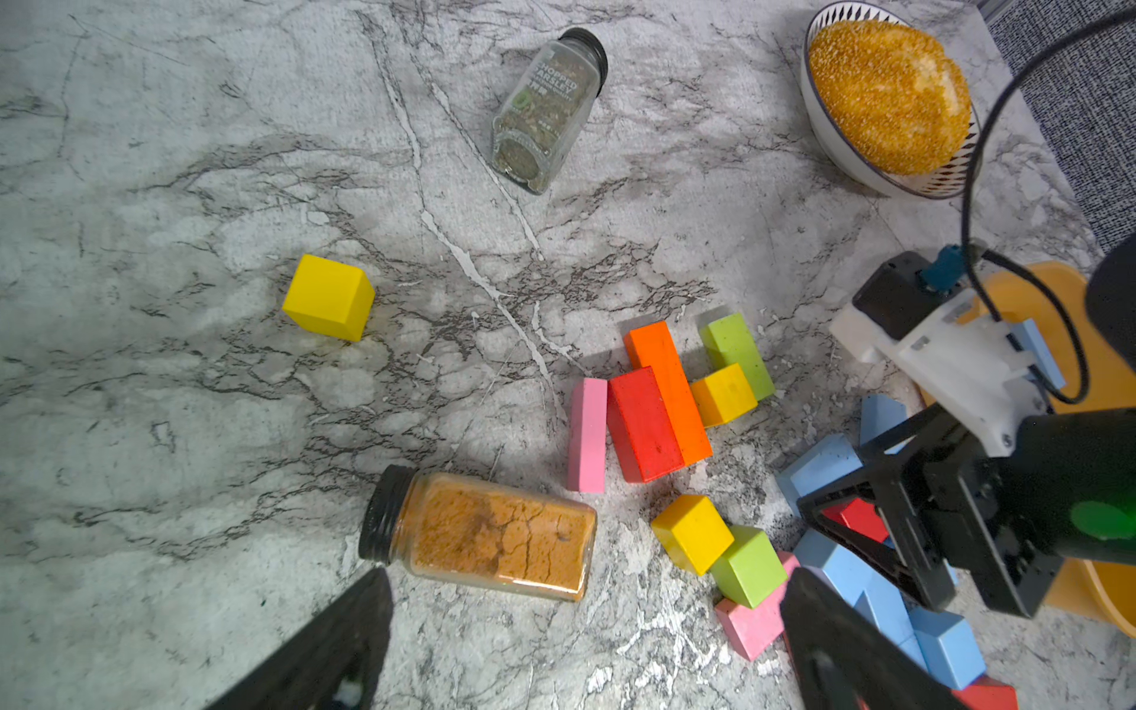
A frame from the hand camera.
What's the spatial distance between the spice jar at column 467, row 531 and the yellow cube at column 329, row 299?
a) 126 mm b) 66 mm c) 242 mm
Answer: a
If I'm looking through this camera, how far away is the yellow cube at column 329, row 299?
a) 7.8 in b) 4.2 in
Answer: a
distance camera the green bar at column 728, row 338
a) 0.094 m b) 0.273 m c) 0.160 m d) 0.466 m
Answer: b
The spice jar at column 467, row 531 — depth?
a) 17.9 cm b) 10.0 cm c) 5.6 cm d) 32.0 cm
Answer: a
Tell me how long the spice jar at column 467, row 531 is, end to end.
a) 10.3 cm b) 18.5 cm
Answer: a
